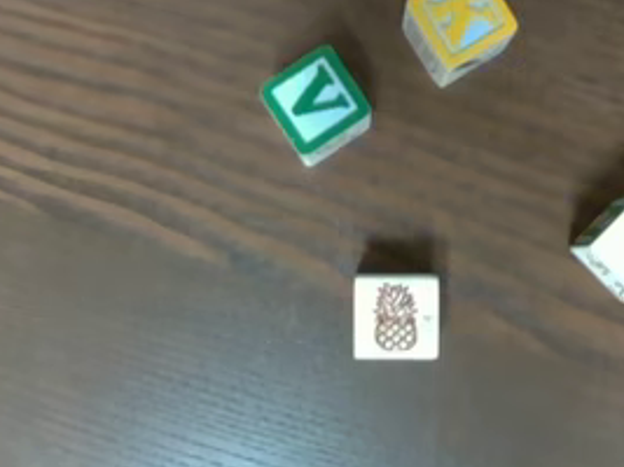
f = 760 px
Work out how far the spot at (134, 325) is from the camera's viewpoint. 30.5 cm
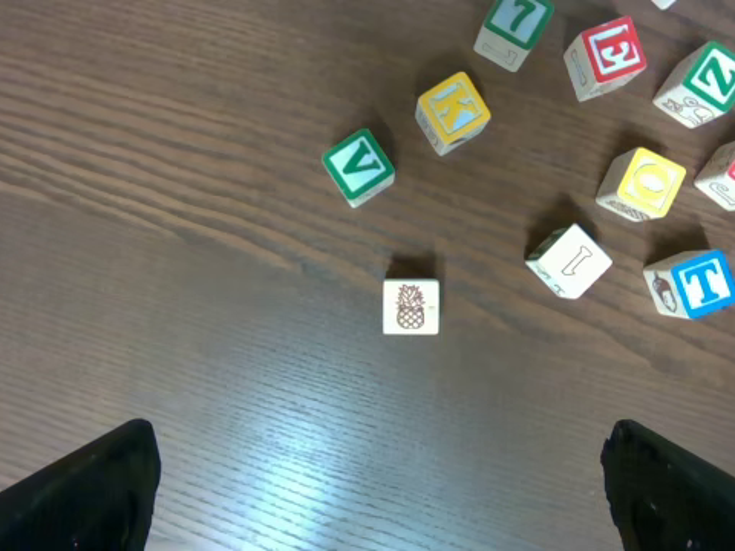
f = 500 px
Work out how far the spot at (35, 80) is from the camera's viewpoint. 30.9 cm
